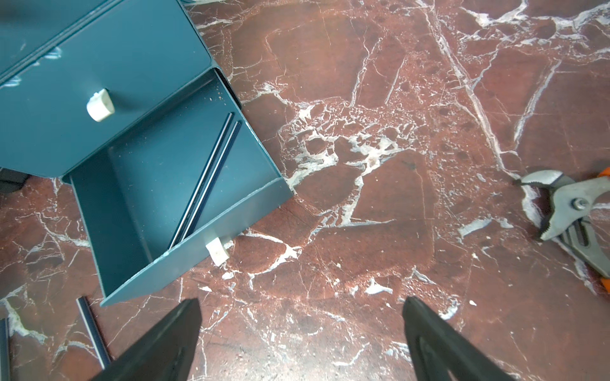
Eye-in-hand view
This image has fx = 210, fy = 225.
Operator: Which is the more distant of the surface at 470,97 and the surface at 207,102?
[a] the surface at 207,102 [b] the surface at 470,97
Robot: a
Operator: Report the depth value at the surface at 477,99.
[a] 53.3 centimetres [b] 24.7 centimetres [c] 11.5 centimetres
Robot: b
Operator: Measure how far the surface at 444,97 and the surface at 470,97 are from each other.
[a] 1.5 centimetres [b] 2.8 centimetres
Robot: b
